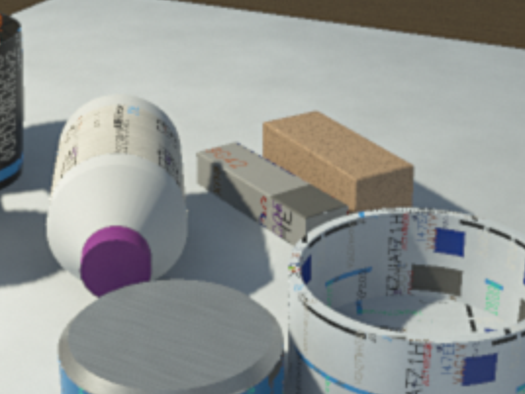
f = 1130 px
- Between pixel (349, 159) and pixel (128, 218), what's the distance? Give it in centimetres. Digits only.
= 14.1
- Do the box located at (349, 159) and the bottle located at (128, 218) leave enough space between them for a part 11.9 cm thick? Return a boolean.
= false
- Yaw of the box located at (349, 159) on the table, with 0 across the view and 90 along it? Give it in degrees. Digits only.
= 59
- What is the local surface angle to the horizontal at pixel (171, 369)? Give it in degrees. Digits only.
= 0
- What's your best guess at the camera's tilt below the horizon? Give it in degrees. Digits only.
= 25
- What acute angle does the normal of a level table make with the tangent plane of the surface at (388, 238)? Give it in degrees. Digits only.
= 1
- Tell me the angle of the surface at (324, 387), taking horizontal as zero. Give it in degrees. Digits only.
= 89
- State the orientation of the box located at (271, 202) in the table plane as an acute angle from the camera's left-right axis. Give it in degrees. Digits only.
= 55
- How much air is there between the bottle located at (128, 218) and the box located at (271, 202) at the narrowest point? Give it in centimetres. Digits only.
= 2.0
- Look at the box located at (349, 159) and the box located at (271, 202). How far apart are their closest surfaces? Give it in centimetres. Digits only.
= 0.4
